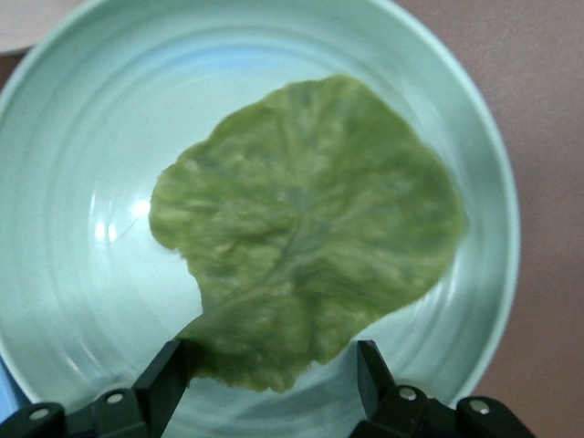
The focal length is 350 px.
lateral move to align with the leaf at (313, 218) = Right by 19 mm.
